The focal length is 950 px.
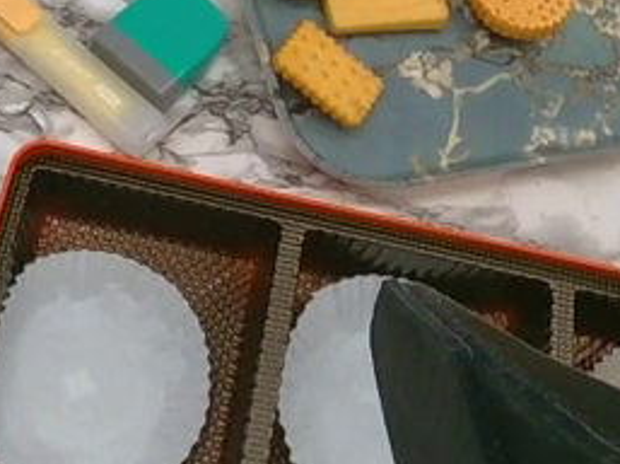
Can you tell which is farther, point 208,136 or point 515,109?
point 515,109

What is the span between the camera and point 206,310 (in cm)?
37.6

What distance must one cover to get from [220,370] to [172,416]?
0.027 metres

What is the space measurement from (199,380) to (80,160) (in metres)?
0.094

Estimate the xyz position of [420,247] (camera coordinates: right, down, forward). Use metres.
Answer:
(0.040, 0.006, 0.367)

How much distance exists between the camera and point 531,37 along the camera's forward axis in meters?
0.452

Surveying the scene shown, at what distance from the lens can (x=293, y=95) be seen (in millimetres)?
423

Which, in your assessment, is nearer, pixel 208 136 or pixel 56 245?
pixel 56 245

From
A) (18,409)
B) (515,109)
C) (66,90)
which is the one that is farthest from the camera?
(515,109)

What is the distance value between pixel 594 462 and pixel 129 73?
34.1cm

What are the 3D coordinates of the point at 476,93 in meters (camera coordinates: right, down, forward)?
(0.074, -0.064, 0.447)

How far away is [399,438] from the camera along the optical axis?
142mm

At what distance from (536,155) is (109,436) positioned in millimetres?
224

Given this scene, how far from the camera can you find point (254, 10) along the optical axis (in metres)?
0.421

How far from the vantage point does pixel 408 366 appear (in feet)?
0.449

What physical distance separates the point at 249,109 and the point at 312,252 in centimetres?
8.5

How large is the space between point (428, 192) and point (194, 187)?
0.400 ft

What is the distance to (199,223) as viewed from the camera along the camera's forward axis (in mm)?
368

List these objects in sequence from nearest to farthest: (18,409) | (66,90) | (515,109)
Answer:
(18,409)
(66,90)
(515,109)

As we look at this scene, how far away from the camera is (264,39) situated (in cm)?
42.6

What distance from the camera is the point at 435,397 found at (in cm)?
12.5

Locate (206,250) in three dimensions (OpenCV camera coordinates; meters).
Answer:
(-0.042, 0.007, 0.382)

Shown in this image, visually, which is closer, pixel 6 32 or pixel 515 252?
pixel 515 252
